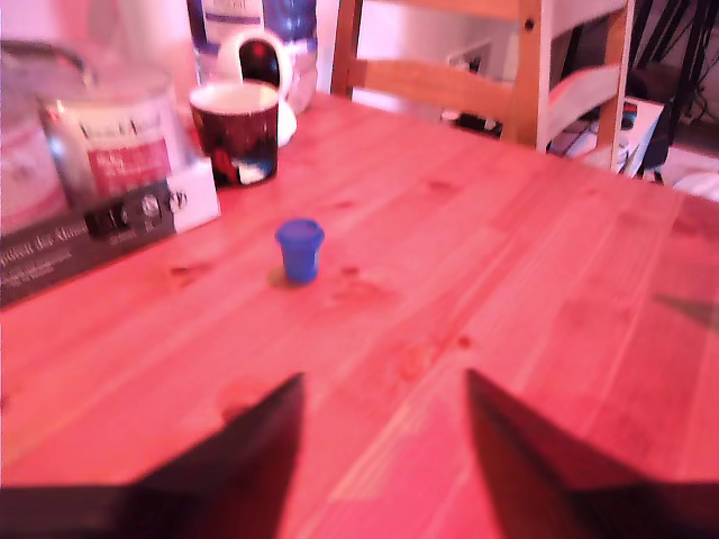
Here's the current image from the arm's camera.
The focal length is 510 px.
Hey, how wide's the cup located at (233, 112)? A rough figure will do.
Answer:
7 cm
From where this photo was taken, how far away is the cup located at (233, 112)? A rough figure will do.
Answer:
45 cm
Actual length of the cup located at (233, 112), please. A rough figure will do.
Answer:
10 cm
